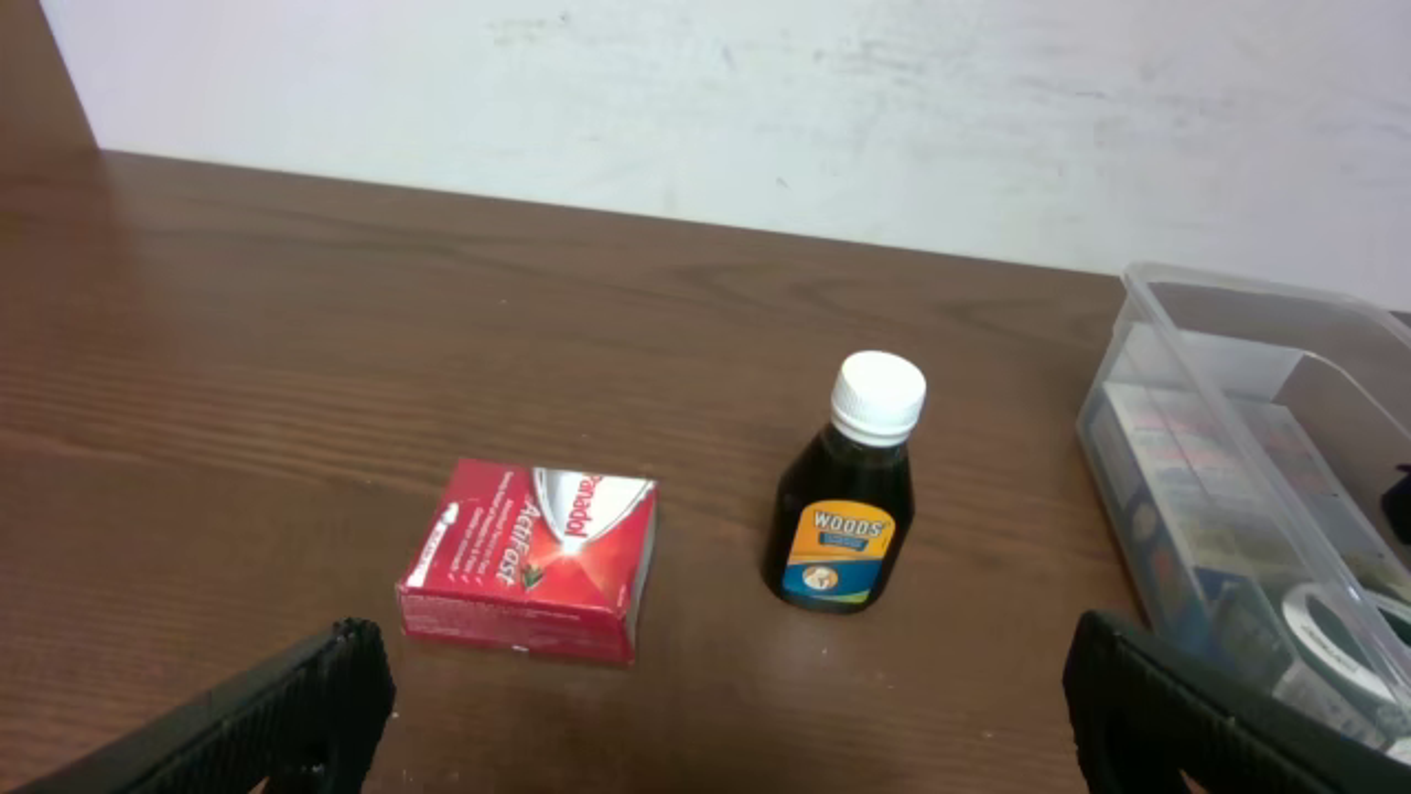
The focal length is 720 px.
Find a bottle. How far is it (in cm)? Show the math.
Pixel: (849, 497)
Edges: (789, 470), (910, 491)
Size in the image = √((910 - 789)² + (491 - 470)²) = 123 px
Real size ≈ 4.6 cm
Distance = focal length · real size / size in the image = 720 · 4.6 / 123 = 26.9 cm
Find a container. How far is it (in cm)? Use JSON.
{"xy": [1235, 420], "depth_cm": 28.2}
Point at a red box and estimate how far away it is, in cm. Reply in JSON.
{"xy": [530, 563], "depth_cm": 26.4}
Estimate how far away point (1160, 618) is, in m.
0.308
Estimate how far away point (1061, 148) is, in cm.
54.9
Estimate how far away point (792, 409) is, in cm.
41.3
